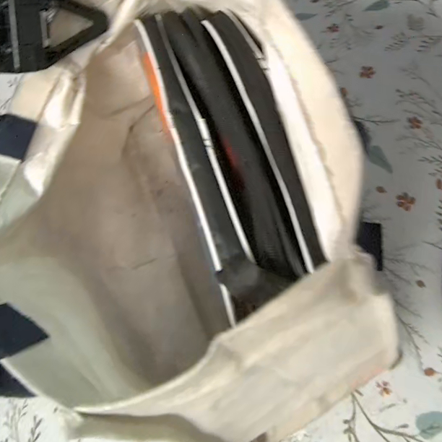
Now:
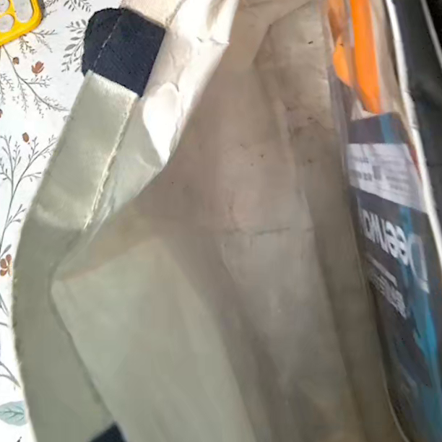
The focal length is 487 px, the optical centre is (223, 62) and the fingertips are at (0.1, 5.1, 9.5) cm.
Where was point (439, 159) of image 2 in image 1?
[186, 138]
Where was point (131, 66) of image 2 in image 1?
[14, 146]
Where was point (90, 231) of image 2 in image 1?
out of view
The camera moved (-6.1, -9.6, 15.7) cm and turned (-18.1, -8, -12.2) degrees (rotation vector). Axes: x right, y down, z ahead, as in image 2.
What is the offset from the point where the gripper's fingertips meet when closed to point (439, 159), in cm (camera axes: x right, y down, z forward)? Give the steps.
In image 1: (186, 138)
Lens distortion: small
With the camera's turn undone = (186, 138) rotated by (18.1, 8, 12.2) degrees = (255, -18)
Disparity in x = 255 - 439 = -184 px
Pixels from centre = 255 - 223 = 32 px
Depth = (focal length * move right - pixels from centre * move ahead) / disparity = (487 * (-6.1) - 32 * 15.7) / (-184) = (-2970.7 - 502.4) / (-184) = -3473.1 / (-184) = 18.9 cm
Right of the camera ≈ 8.4 cm
Down from the camera ≈ 3.5 cm
From the fingertips = (right, down, depth) - fingertips = (8.4, 3.5, 18.9) - (0.1, 5.1, 9.5) = (8.3, -1.6, 9.4) cm
Between the fingers? no
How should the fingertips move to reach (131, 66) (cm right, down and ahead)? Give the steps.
In image 1: (14, 146)
Lens distortion: small, but non-square pixels can throw off triangulation
Estimated depth ≈ 23.3 cm
Right of the camera = (x - centre x) * depth / focal length = (131 - 223) * 23.3 / 487 = -4.4 cm
Down from the camera = (y - centre y) * depth / focal length = (66 - 62) * 23.3 / 487 = 0.2 cm
From the fingertips = (right, down, depth) - fingertips = (-4.4, 0.2, 23.3) - (0.1, 5.1, 9.5) = (-4.5, -4.9, 13.8) cm
Between the fingers? no
